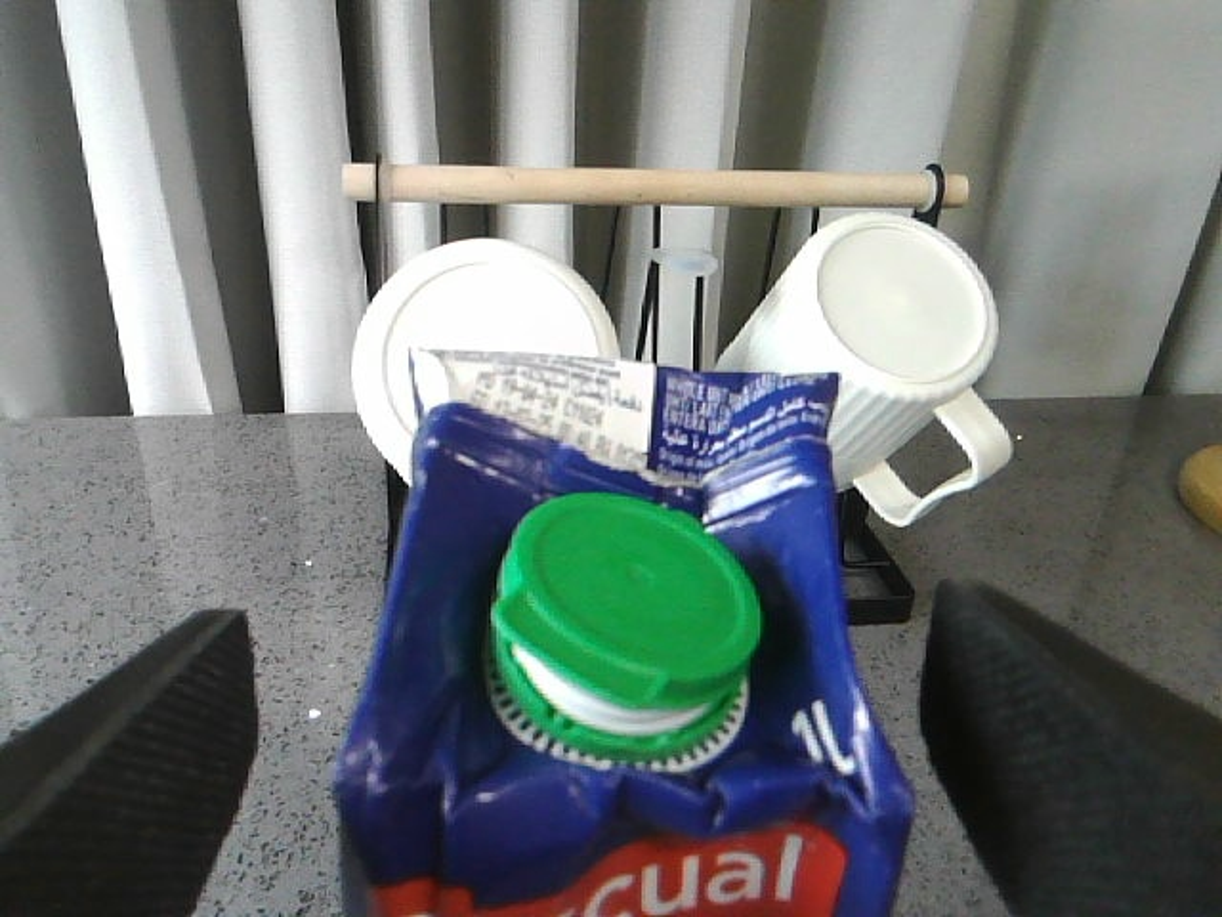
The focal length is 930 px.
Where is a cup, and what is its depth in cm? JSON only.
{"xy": [881, 304], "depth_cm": 32.4}
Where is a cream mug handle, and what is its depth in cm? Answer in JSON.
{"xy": [965, 415], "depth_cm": 32.1}
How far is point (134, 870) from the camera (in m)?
0.075
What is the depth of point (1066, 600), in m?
0.424
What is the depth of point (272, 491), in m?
0.467
